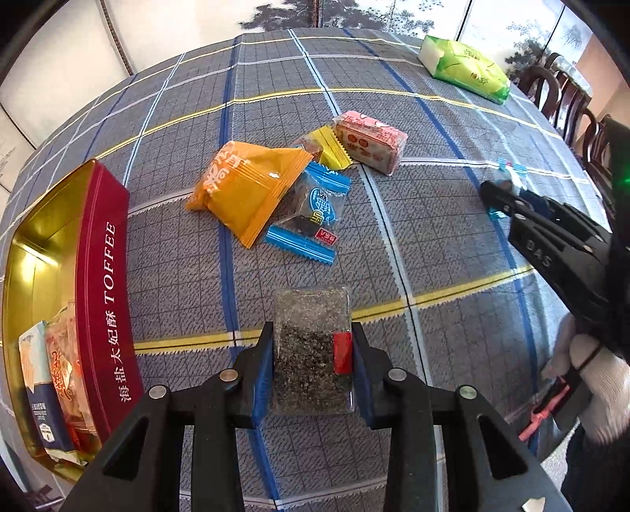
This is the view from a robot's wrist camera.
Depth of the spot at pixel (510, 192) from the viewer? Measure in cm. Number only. 13.4
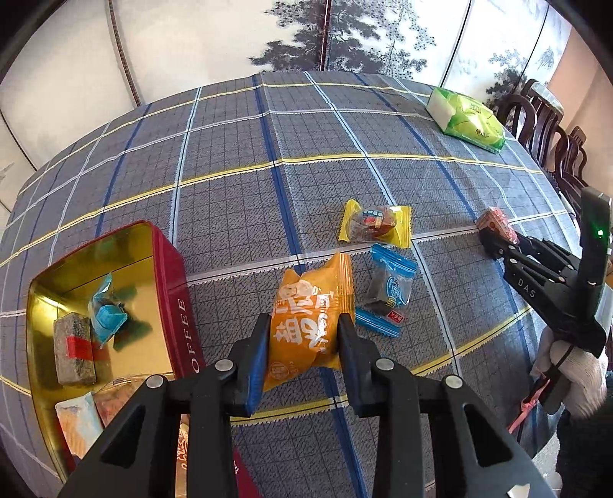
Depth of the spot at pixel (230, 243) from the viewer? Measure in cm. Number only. 18.6
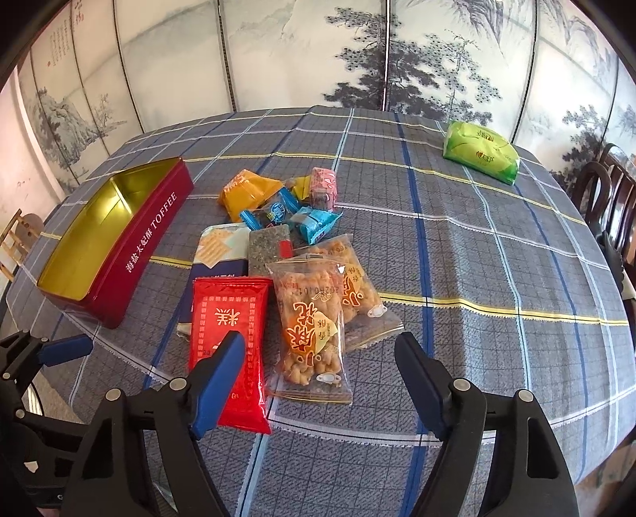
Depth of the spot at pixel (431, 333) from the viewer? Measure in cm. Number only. 17.1
